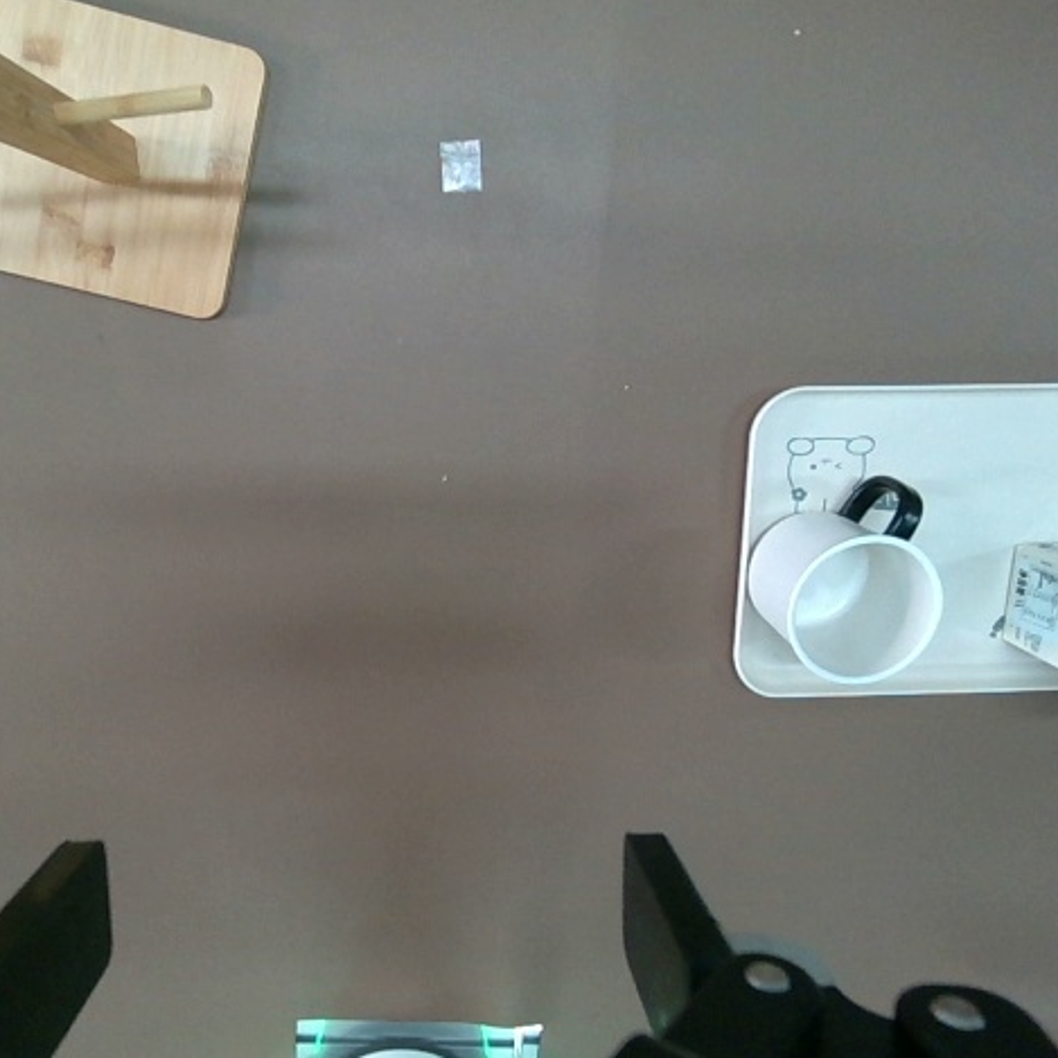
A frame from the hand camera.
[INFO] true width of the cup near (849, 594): 3.7 inches.
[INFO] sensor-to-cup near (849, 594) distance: 24.0 inches.
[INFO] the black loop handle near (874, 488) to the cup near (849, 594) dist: 3.3 inches.
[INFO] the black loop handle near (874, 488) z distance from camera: 22.2 inches.
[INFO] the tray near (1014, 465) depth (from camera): 23.1 inches.
